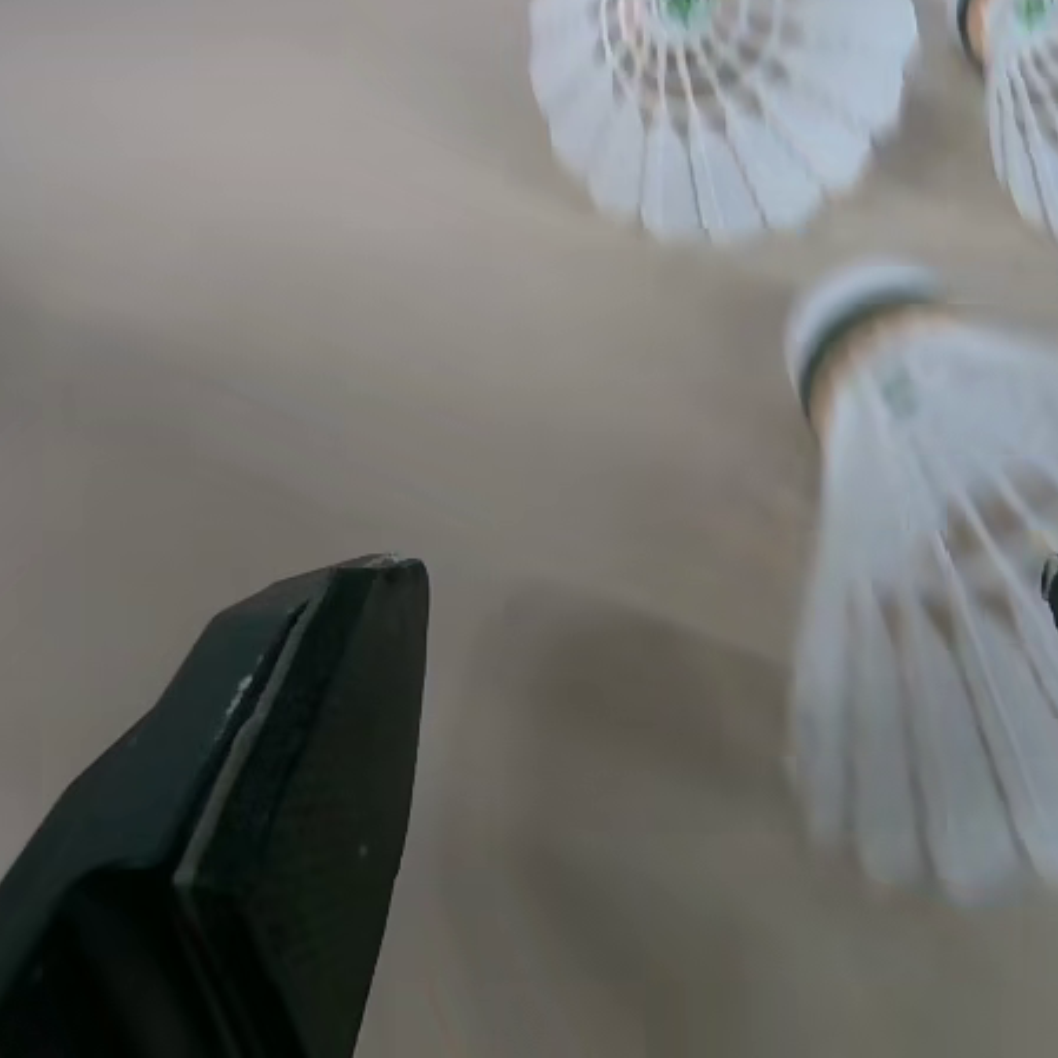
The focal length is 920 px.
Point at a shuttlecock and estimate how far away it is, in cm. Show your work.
Pixel: (717, 67)
Endpoints: (533, 84), (903, 84)
Span in the image = 903 - 533 = 370 px
Real span ~ 7.2 cm
Distance from the camera = focal length * real span / span in the image = 920 * 7.2 / 370 = 17.9 cm
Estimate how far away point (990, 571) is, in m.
0.110
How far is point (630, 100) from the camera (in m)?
0.175
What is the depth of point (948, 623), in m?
0.106
